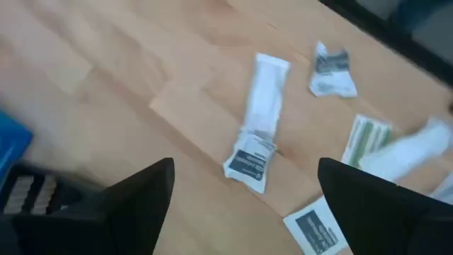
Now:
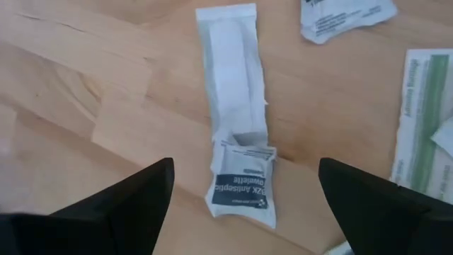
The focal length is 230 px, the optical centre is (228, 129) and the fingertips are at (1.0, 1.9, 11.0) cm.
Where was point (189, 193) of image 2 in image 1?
[211, 159]
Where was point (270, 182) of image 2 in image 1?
[267, 165]
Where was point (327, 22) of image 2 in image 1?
[323, 86]
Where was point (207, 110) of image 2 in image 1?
[242, 111]
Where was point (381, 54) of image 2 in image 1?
[344, 112]
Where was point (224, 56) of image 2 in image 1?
[263, 84]
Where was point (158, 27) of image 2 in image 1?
[225, 51]
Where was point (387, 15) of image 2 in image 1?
[352, 95]
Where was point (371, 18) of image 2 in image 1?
[344, 93]
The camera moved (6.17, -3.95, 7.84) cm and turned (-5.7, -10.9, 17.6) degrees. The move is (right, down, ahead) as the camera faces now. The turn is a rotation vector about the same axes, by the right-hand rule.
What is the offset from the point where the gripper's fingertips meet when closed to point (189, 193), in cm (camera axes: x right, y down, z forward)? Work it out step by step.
Match in image 1: (211, 159)
Lens distortion: small
Without the rotation = (211, 159) rotated by (5.7, 10.9, -17.6) degrees = (261, 133)
Shift in x = 261 - 189 = 72 px
Pixels from centre = 261 - 228 = 33 px
Depth = (focal length × move right - pixels from centre × move ahead) / shift = (230 × 6.17 - 33 × 7.84) / 72 = (1419.1 - 258.72) / 72 = 1160.38 / 72 = 16.1 cm
Right of the camera = (x - centre x) × depth / focal length = (189 - 228) × 16.1 / 230 = -2.7 cm
Down from the camera = (y - centre y) × depth / focal length = (193 - 129) × 16.1 / 230 = 4.5 cm
Offset = (right, down, depth) - fingertips = (-2.7, 4.5, 16.1) - (1.0, 1.9, 11.0) = (-3.7, 2.6, 5.1) cm
Between the fingers? no
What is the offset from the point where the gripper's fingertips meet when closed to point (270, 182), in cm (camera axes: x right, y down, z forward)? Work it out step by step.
Match in image 1: (267, 165)
Lens distortion: small
Without the rotation = (267, 165) rotated by (5.7, 10.9, -17.6) degrees = (319, 123)
Shift in y = 123 - 182 = -59 px
Pixels from centre = 123 - 129 = -6 px
Depth = (focal length × move down - pixels from centre × move ahead) / shift = (230 × (-3.95) - (-6) × 7.84) / (-59) = (-908.5 - (-47.04)) / (-59) = -861.46 / (-59) = 14.6 cm
Right of the camera = (x - centre x) × depth / focal length = (270 - 228) × 14.6 / 230 = 2.7 cm
Down from the camera = (y - centre y) × depth / focal length = (182 - 129) × 14.6 / 230 = 3.4 cm
Offset = (right, down, depth) - fingertips = (2.7, 3.4, 14.6) - (1.0, 1.9, 11.0) = (1.7, 1.5, 3.6) cm
Between the fingers? no
